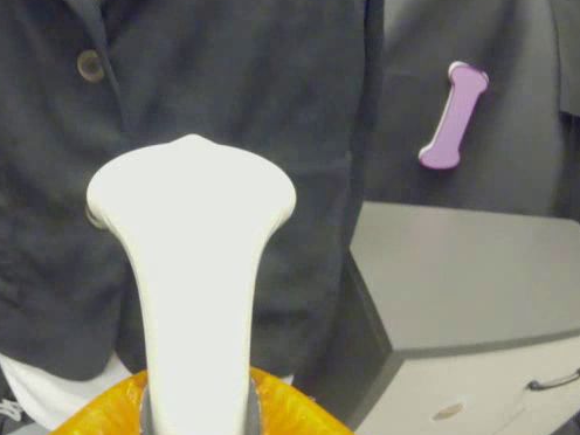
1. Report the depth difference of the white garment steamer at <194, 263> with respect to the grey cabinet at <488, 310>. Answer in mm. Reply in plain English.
Around -187 mm, I think.
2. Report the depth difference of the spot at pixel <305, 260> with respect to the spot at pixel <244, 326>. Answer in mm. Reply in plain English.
Around 193 mm, I think.
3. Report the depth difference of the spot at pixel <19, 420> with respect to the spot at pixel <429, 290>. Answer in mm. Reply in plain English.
Around 605 mm, I think.
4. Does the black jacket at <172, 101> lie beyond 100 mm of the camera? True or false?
true
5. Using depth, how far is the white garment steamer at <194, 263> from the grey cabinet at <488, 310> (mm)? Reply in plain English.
Estimated: 299 mm.
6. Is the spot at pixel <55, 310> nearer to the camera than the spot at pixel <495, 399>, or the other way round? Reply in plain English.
The closer one is the spot at pixel <55, 310>.
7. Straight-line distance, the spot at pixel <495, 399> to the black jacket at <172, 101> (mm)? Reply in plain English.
My estimate is 467 mm.
